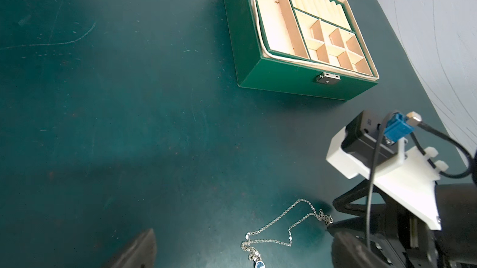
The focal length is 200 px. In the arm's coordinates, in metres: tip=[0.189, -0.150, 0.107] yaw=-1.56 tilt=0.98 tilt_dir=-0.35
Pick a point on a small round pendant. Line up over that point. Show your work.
Small round pendant: at (260, 266)
Going straight down, the gripper lands at: (191, 235)
Error right in the picture ~ 0.070 m
Error up in the picture ~ -0.027 m
Picture right, in the arm's axes = (cos(yaw), sin(yaw)) = (cos(-1.56), sin(-1.56)) = (0.011, -1.000)
Picture up, in the arm's axes = (-sin(yaw), cos(yaw)) = (1.000, 0.011)
Move = error right * picture right + error up * picture up = 0.070 * (0.011, -1.000) + (-0.027) * (1.000, 0.011) = (-0.026, -0.070) m
Goal = tip + move = (0.189, -0.150) + (-0.026, -0.070) = (0.163, -0.220) m
Distance to move = sqrt((-0.026)**2 + (-0.070)**2) = 0.075 m
Lined up before moving (within 0.02 m)? 0.075 >= 0.02, so no
